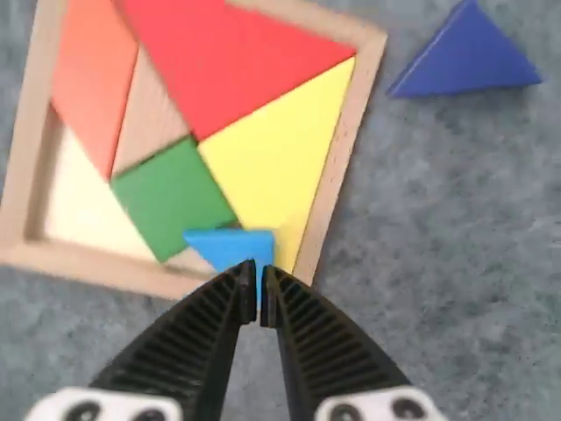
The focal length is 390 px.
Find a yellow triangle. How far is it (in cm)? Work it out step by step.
Pixel: (266, 160)
Edges: (216, 133), (323, 165)
Size in pixels = √((323 - 216)² + (165 - 133)²) = 112 px
Actual size ≈ 4.2 cm
Depth = focal length × actual size / size in pixels = 390 × 4.2 / 112 = 14.6 cm
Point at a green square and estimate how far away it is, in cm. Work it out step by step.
Pixel: (170, 195)
Edges: (134, 222), (212, 177)
Size in pixels = √((212 - 134)² + (222 - 177)²) = 90 px
Actual size ≈ 3.4 cm
Depth = focal length × actual size / size in pixels = 390 × 3.4 / 90 = 14.7 cm
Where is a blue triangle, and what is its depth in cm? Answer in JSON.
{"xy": [470, 56], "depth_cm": 15.2}
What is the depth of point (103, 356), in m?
0.165
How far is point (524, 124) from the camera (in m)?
0.169
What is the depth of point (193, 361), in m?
0.085
